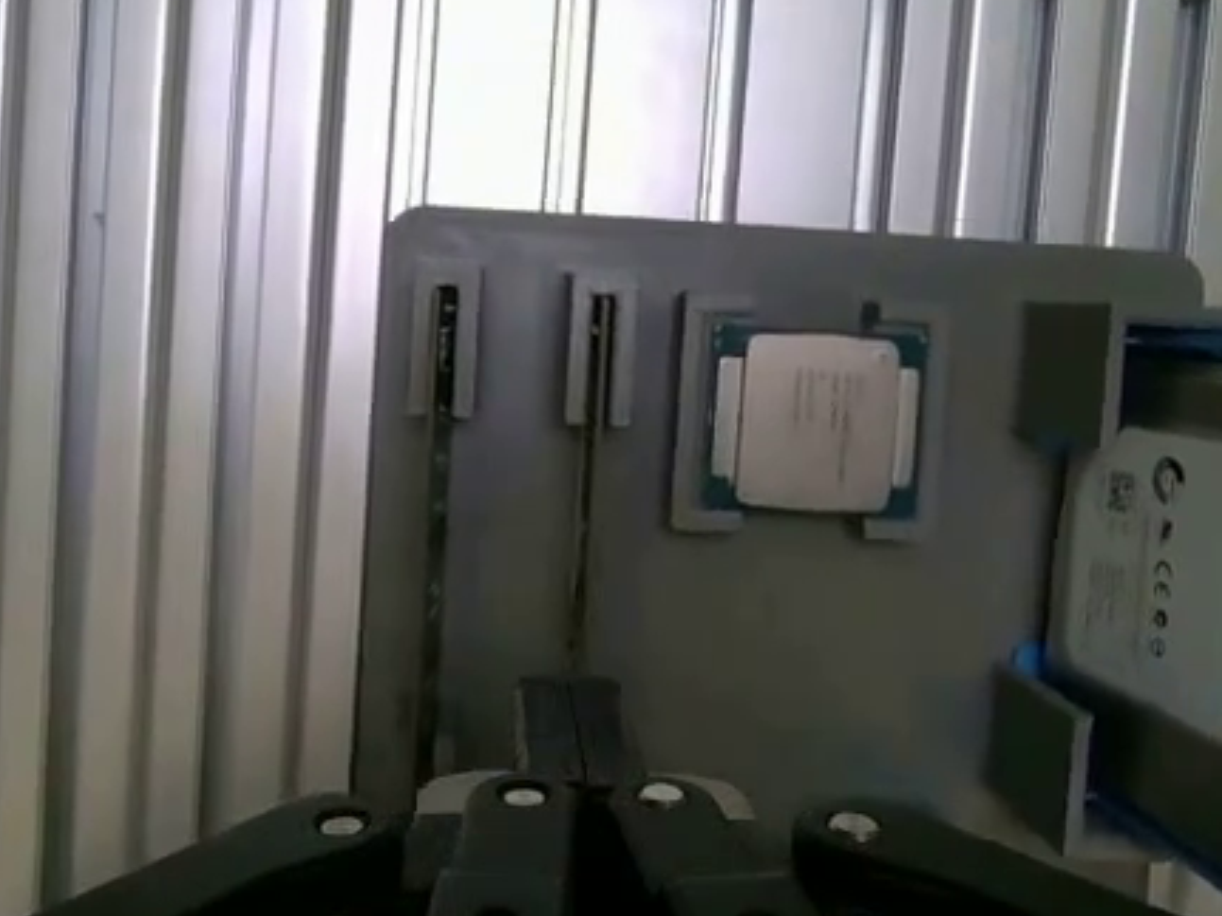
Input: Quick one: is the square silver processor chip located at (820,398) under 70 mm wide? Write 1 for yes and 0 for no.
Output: 1
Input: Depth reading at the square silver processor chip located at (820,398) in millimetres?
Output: 266 mm.
